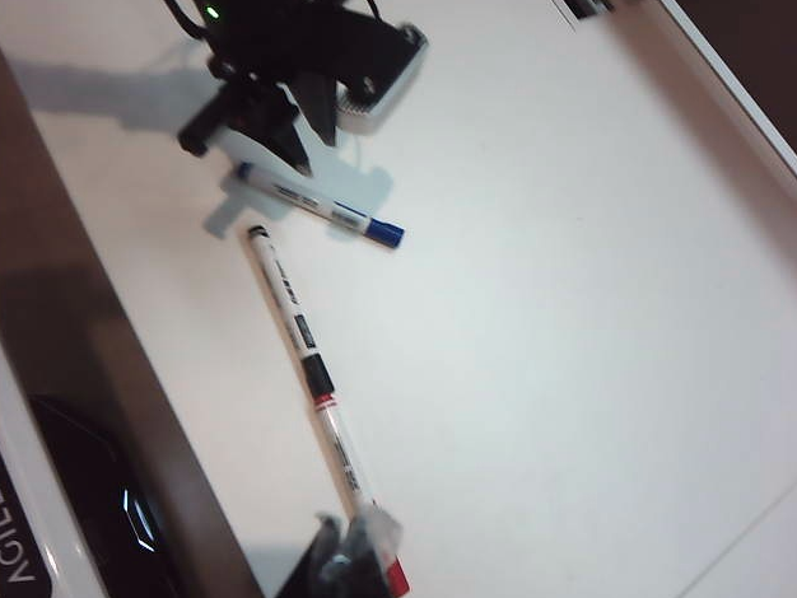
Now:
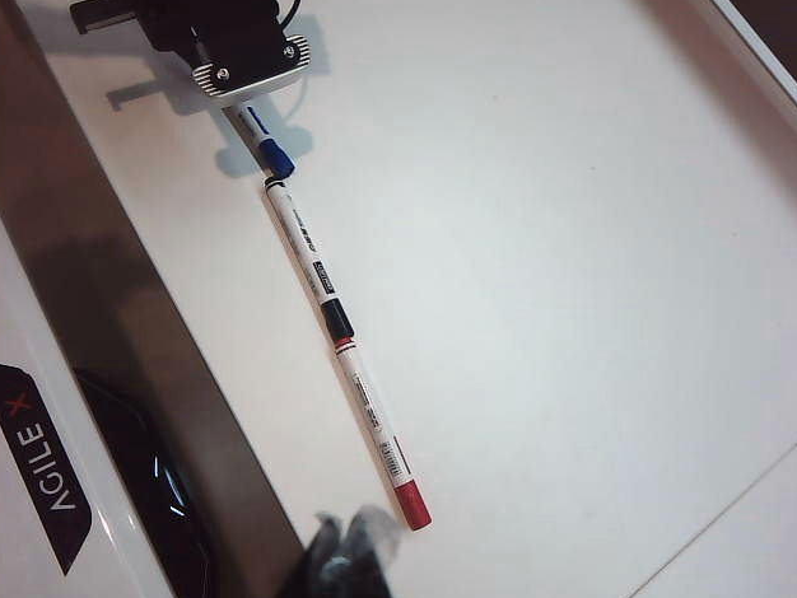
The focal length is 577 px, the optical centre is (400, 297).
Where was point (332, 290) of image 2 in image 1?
[314, 345]
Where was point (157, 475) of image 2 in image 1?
[126, 508]
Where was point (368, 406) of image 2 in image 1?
[347, 468]
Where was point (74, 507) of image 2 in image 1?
[33, 578]
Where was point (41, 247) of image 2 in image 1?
[13, 268]
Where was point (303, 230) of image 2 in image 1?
[285, 282]
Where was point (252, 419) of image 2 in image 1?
[225, 481]
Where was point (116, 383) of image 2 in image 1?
[86, 410]
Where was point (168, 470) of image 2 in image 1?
[138, 502]
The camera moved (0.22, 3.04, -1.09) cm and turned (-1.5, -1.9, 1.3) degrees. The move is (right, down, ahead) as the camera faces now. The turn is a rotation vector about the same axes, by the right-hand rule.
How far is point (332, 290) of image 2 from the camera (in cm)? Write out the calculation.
Same point in image 1: (314, 345)
Lens distortion: small
With the camera's turn undone = (314, 345) rotated by (1.5, 1.9, -1.3) degrees = (335, 331)
Shift in y = 331 - 290 = 41 px
Pixels from centre = 331 - 297 = 34 px
Depth = (focal length * move down - pixels from centre * move ahead) / shift = (577 * 3.04 - 34 * (-1.09)) / 41 = (1754.08 - (-37.06)) / 41 = 1791.14 / 41 = 43.7 cm
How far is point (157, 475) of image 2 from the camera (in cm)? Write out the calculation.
Same point in image 1: (126, 508)
Lens distortion: small
With the camera's turn undone = (126, 508) rotated by (1.5, 1.9, -1.3) degrees = (156, 494)
Shift in y = 494 - 475 = 19 px
Pixels from centre = 494 - 297 = 197 px
Depth = (focal length * move down - pixels from centre * move ahead) / shift = (577 * 3.04 - 197 * (-1.09)) / 19 = (1754.08 - (-214.73)) / 19 = 1968.81 / 19 = 103.6 cm
